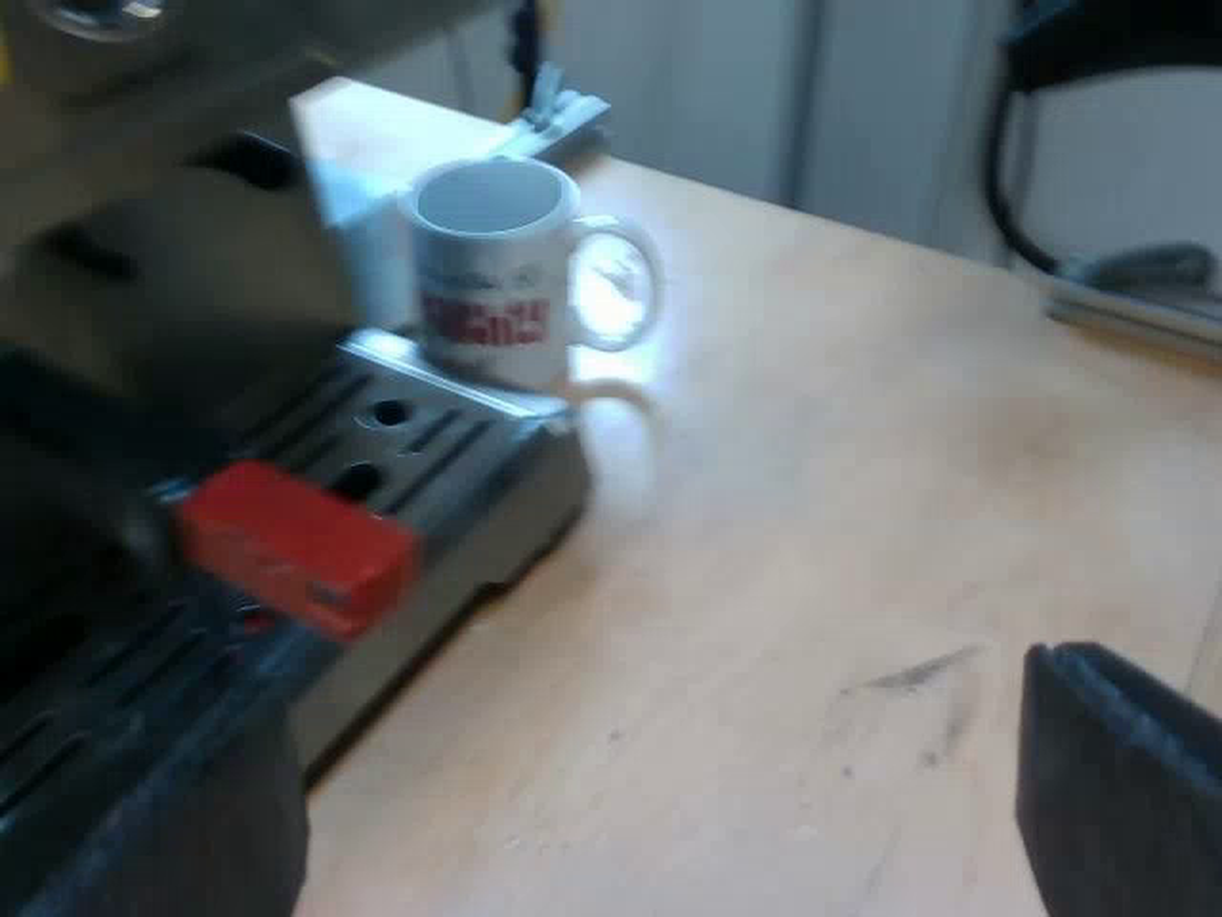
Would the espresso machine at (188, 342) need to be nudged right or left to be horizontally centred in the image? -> Right
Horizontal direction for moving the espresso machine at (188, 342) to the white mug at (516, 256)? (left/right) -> Right
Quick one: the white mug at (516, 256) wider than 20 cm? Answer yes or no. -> No
